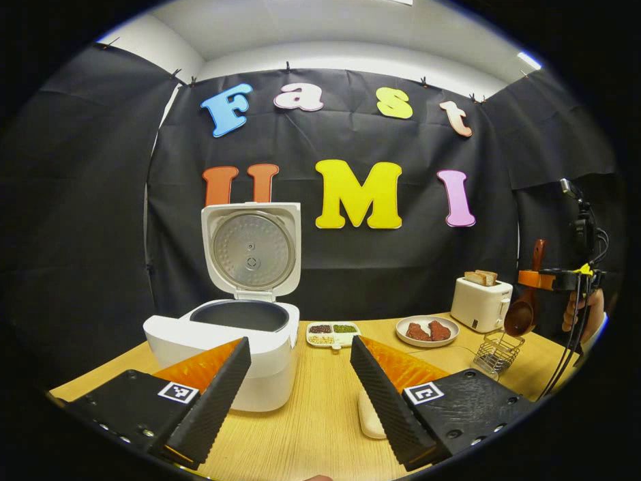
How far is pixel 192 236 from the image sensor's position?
76.7cm

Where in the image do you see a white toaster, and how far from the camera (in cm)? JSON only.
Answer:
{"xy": [480, 303], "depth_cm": 49.8}

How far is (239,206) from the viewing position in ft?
1.402

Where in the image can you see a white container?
[369, 416]

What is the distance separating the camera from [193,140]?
0.777m

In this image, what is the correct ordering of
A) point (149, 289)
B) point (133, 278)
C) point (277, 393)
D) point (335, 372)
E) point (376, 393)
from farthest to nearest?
point (149, 289)
point (133, 278)
point (335, 372)
point (277, 393)
point (376, 393)

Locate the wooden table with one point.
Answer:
[311, 433]

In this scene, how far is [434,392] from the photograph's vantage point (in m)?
0.059

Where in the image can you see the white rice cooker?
(230, 338)

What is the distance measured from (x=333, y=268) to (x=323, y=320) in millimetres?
240

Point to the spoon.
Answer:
[524,311]

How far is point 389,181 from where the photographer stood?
828 millimetres

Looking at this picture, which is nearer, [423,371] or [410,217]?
[423,371]

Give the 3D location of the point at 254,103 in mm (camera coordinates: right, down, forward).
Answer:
(-306, -746, 807)

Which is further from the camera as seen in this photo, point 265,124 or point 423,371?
point 265,124

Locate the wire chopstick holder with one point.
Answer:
[498, 351]

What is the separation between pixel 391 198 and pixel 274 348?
2.539ft

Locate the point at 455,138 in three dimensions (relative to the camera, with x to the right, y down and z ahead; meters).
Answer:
(0.705, -0.606, 0.853)

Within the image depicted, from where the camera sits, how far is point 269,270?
46.4 centimetres

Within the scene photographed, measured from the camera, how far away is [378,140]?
2.717 ft

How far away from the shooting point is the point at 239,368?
0.106 metres

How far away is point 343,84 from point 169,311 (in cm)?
148.3

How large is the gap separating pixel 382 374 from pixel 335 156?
33.97 inches
